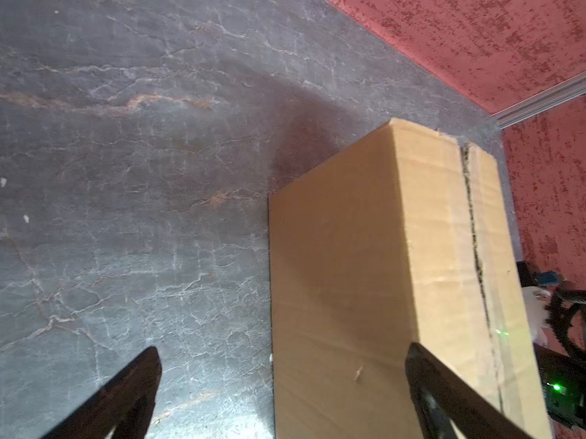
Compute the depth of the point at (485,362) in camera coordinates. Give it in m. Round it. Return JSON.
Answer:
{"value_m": 0.15}
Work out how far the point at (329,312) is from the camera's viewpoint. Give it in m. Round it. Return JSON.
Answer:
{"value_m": 0.18}
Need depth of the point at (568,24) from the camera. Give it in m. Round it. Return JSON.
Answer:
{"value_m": 0.48}
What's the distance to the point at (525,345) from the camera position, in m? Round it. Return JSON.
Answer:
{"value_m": 0.17}
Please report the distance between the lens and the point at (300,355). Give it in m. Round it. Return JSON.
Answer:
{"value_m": 0.21}
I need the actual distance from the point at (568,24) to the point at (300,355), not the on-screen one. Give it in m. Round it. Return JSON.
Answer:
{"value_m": 0.72}
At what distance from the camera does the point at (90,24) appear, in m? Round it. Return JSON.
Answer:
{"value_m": 0.22}
